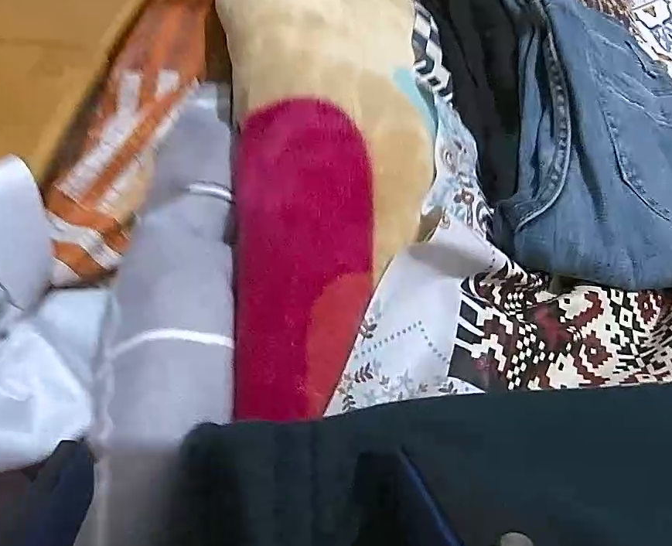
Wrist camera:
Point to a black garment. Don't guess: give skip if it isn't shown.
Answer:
x=468, y=43
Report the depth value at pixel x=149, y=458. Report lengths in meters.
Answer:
I'd estimate 0.129 m.
